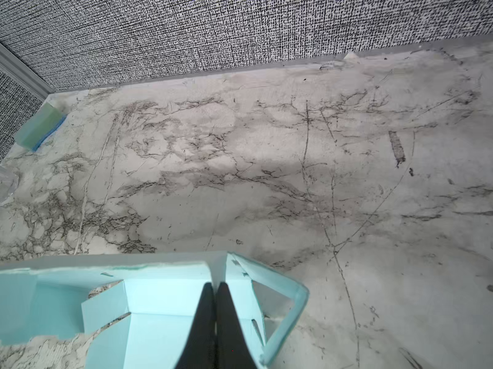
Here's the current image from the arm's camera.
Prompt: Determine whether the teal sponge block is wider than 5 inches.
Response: no

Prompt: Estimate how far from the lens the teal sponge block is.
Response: 19.3 inches

